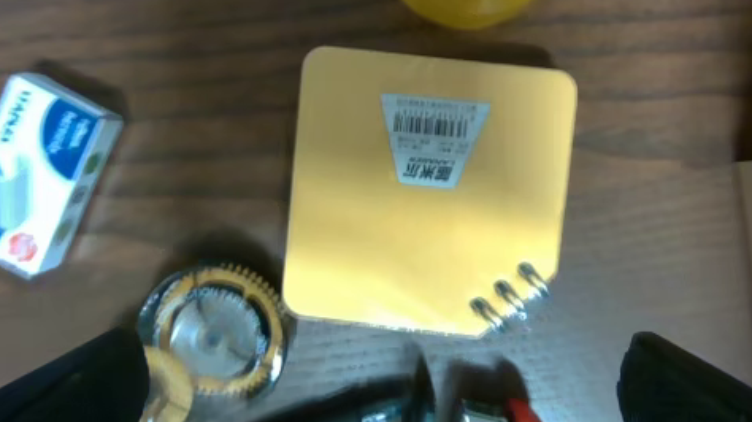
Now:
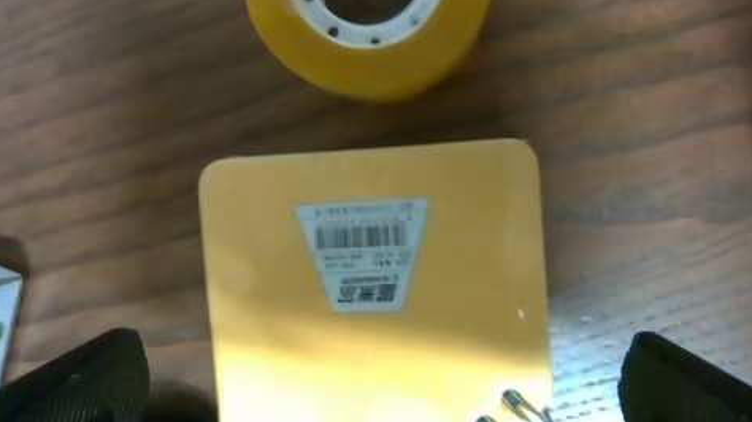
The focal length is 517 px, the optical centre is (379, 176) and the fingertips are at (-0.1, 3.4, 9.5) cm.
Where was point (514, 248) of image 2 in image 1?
[549, 157]
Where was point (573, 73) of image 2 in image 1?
[607, 34]
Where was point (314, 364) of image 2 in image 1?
[376, 219]
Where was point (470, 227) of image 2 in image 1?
[518, 133]
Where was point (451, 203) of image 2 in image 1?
[507, 113]
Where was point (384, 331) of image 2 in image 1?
[436, 203]
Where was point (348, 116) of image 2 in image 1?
[426, 34]
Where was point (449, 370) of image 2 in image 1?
[482, 241]
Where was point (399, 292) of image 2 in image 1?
[453, 174]
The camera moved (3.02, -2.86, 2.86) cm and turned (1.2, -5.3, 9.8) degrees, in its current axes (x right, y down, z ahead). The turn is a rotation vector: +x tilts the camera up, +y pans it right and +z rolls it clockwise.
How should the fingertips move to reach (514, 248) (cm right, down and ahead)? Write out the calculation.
Same point in image 1: (549, 157)
Lens distortion: small
Without the rotation = (549, 157) rotated by (-1.2, 5.3, -9.8) degrees = (598, 134)
Parallax in y = 134 − 248 = -114 px
Pixels from centre = 134 − 176 = -42 px
Depth = (focal length × move down − pixels from centre × move ahead) / parallax = (517 × (-2.86) − (-42) × 2.86) / (-114) = (-1478.62 − (-120.12)) / (-114) = -1358.5 / (-114) = 11.9 cm
Right of the camera = (x − centre x) × depth / focal length = (514 − 379) × 11.9 / 517 = 3.1 cm
Down from the camera = (y − centre y) × depth / focal length = (248 − 176) × 11.9 / 517 = 1.7 cm
Offset = (right, down, depth) − fingertips = (3.1, 1.7, 11.9) − (-0.1, 3.4, 9.5) = (3.2, -1.7, 2.4) cm
If I closed now, would that point be between the fingertips? no
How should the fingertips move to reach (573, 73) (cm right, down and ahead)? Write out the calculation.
Same point in image 1: (607, 34)
Lens distortion: small
Without the rotation = (607, 34) rotated by (-1.2, 5.3, -9.8) degrees = (637, -3)
Parallax in y = -3 − 73 = -76 px
Pixels from centre = -3 − 176 = -179 px
Depth = (focal length × move down − pixels from centre × move ahead) / parallax = (517 × (-2.86) − (-179) × 2.86) / (-76) = (-1478.62 − (-511.94)) / (-76) = -966.68 / (-76) = 12.7 cm
Right of the camera = (x − centre x) × depth / focal length = (573 − 379) × 12.7 / 517 = 4.8 cm
Down from the camera = (y − centre y) × depth / focal length = (73 − 176) × 12.7 / 517 = -2.5 cm
Offset = (right, down, depth) − fingertips = (4.8, -2.5, 12.7) − (-0.1, 3.4, 9.5) = (4.9, -5.9, 3.2) cm
If I closed now, would that point be between the fingertips? no
